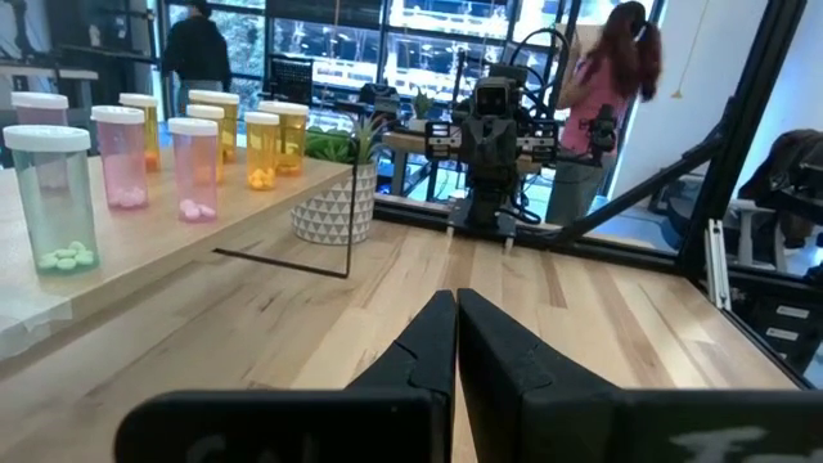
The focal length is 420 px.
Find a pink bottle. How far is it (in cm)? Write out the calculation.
Position in the image: (193, 130)
Edges: (193, 118), (193, 221)
Size in the image = 221 - 118 = 103 px
Real size ~ 6.2 cm
Depth = focal length * real size / size in the image = 420 * 6.2 / 103 = 25.3 cm
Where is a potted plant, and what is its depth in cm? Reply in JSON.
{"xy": [341, 147], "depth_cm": 62.3}
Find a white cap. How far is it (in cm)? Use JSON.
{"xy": [23, 98], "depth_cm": 25.6}
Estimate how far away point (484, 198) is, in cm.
74.4
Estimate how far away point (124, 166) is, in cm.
25.8
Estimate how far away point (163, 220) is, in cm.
25.7
